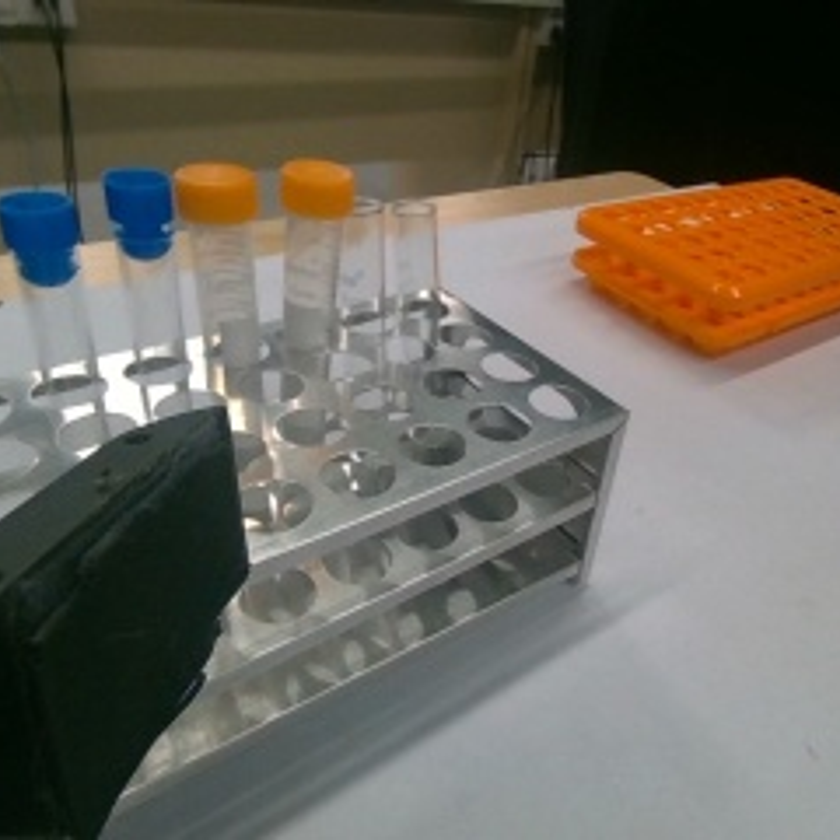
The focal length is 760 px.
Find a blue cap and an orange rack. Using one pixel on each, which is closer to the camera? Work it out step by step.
Blue cap: at (134, 187), depth ≈ 18.4 cm
Orange rack: at (733, 260), depth ≈ 43.7 cm
Compare the depths: 18.4 < 43.7
Closer: blue cap
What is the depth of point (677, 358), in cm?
43.1
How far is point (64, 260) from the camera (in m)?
0.18
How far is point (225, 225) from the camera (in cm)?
20.1
